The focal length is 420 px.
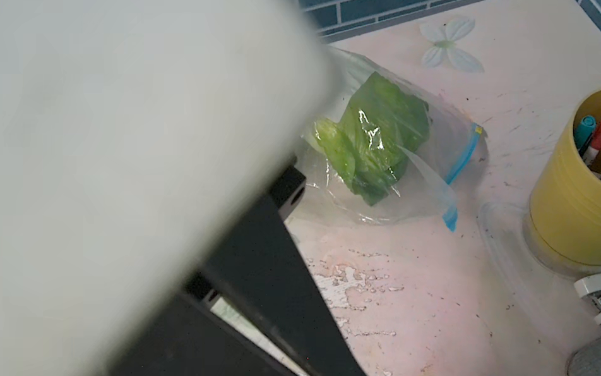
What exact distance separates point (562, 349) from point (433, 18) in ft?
1.53

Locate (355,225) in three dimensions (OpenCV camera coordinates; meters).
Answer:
(0.066, 0.041, 0.479)

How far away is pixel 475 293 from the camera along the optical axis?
419mm

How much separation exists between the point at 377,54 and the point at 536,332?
1.322 ft

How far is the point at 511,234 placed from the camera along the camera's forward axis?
1.461 ft

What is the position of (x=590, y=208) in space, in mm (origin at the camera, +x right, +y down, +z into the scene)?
(239, 15, 315)

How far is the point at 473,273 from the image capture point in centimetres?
42.9

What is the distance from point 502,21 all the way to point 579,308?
412mm

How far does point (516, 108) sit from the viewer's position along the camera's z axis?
532 mm

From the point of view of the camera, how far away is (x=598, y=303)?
38.1 centimetres

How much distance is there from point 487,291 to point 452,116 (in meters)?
0.20

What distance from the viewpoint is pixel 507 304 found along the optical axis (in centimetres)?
40.8

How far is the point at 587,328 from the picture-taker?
383mm

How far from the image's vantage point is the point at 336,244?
470mm

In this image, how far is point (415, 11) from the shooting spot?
0.70 meters

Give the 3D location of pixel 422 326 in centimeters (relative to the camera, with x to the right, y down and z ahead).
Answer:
(12.6, 13.2, 41.1)

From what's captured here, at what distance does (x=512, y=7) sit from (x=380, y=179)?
0.40m
